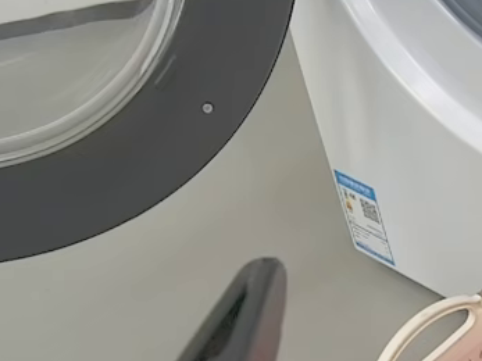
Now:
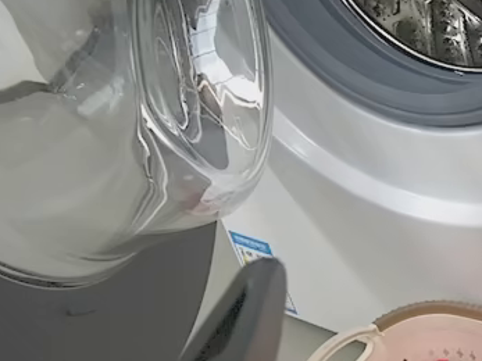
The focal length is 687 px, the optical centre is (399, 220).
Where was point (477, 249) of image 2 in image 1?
out of view
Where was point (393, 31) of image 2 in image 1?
out of view
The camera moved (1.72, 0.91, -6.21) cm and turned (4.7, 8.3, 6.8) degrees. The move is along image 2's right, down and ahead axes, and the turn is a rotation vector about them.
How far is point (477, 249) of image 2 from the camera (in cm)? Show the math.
In image 1: out of view, so can't triangulate
Depth ≈ 55.6 cm
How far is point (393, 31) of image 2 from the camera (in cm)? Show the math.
In image 1: out of view, so can't triangulate
Depth ≈ 62.5 cm
